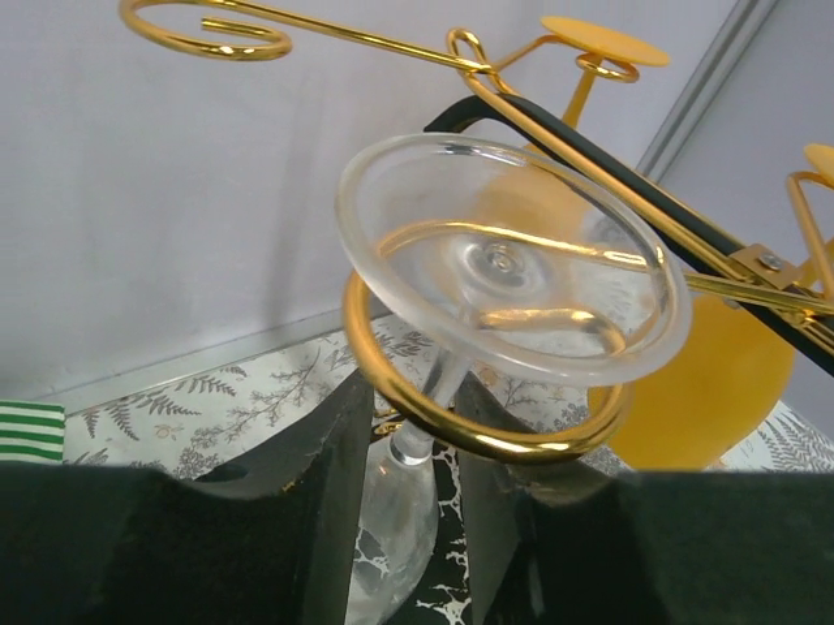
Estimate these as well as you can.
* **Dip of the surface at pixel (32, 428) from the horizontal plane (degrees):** 31
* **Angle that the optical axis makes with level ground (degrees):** 43
